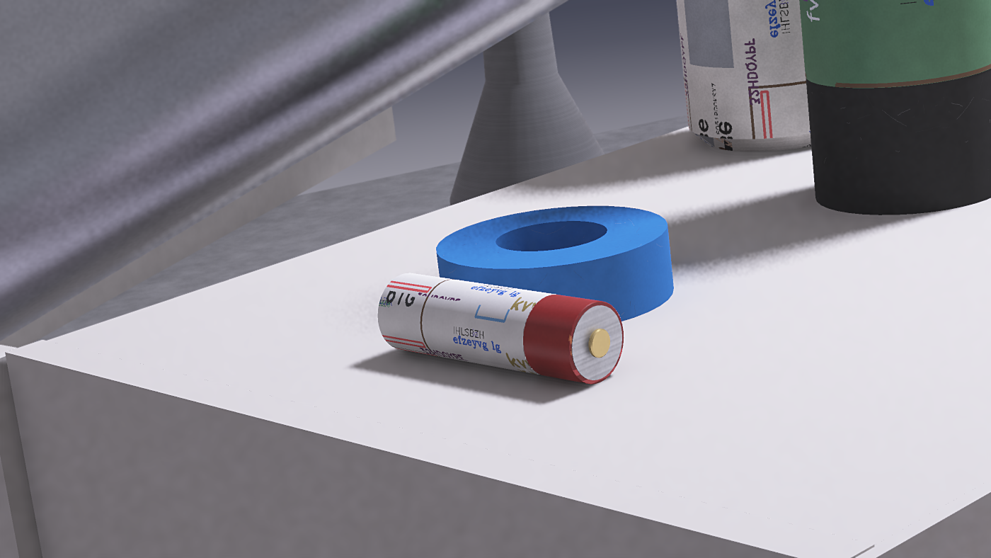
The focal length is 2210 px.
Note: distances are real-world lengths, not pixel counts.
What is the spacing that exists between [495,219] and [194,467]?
124 mm

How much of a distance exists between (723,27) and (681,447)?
299mm

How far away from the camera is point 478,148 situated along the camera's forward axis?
3.144 feet

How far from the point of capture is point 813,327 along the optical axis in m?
0.580

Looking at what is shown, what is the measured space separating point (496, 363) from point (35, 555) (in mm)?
177

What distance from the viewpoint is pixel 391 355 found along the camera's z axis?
600mm

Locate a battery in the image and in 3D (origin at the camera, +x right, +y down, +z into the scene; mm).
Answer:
[502,327], at (2, 12, 562)

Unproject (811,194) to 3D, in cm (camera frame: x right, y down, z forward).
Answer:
(10.3, -2.7, 71.8)

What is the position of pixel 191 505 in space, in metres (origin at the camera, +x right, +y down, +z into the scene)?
(-0.082, 0.061, 0.595)

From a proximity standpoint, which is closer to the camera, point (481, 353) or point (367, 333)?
point (481, 353)

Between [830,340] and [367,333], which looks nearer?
[830,340]

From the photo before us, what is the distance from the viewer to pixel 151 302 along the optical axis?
4.533 m

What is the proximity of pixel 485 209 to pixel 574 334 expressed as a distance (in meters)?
0.208

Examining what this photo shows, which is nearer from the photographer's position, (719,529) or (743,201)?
(719,529)

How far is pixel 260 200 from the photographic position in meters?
5.180

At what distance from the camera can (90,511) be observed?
635 mm

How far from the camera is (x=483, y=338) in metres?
0.567

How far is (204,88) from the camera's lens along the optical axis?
300mm
